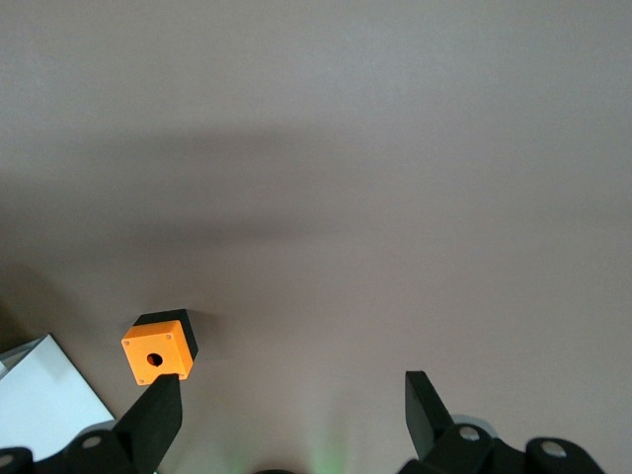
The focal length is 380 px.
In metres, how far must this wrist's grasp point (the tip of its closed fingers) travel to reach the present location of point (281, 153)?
0.372

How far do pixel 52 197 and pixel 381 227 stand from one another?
0.445 m

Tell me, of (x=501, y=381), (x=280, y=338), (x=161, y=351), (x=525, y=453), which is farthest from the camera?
(x=501, y=381)

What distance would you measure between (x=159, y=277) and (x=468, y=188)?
451mm

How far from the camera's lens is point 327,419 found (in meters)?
0.649

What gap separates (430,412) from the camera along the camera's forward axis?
11.8 centimetres

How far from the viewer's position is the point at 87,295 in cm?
55.7

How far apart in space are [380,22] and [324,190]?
21.0 cm

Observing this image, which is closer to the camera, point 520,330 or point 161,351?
point 161,351

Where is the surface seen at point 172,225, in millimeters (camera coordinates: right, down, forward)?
(-201, -18, 523)

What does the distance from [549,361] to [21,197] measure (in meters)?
0.821

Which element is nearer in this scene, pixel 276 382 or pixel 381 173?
pixel 381 173

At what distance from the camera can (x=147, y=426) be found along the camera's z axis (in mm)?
121

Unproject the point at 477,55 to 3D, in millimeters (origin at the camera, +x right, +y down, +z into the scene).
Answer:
(192, -221, 457)

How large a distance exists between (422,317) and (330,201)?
0.231 m

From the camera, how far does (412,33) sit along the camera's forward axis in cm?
44.8

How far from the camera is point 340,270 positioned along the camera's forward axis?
55.2 cm

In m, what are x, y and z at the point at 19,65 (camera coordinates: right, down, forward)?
(-0.355, -0.205, 0.450)

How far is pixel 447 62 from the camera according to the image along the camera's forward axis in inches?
18.09

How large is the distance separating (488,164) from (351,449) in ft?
1.740

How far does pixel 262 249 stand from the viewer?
1.766ft

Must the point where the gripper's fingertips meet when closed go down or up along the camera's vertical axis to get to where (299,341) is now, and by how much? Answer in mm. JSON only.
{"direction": "down", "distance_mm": 99}

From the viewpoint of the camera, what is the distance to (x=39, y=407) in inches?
19.91

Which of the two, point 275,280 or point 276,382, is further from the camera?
point 276,382

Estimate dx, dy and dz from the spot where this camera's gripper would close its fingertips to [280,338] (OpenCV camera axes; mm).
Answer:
(-47, 94, 426)

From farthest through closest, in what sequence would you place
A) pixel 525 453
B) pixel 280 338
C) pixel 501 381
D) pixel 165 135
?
pixel 501 381
pixel 280 338
pixel 165 135
pixel 525 453

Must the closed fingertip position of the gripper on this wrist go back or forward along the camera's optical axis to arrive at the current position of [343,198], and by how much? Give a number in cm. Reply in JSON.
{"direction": "forward", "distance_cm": 35.2}
